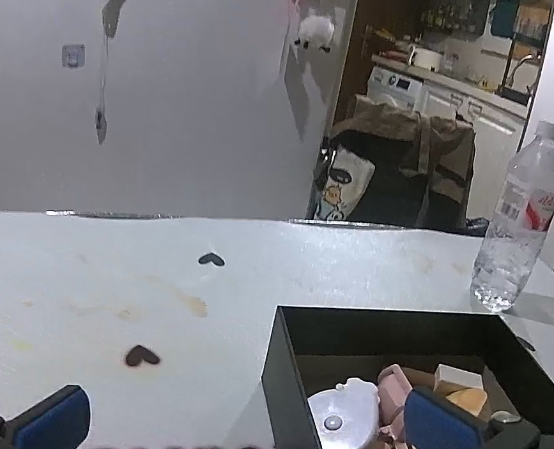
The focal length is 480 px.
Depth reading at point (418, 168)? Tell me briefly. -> About 124.1 cm.
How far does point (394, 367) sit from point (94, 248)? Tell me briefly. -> ~32.5 cm
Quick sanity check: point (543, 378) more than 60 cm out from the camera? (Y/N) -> N
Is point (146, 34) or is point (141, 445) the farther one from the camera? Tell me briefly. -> Point (146, 34) lies farther out.
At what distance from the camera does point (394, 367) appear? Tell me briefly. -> Approximately 32.0 cm.
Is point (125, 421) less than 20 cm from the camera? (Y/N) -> N
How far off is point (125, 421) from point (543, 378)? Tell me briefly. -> The distance is about 29.9 cm.
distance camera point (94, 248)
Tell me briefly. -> It's roughly 47.5 cm from the lens.
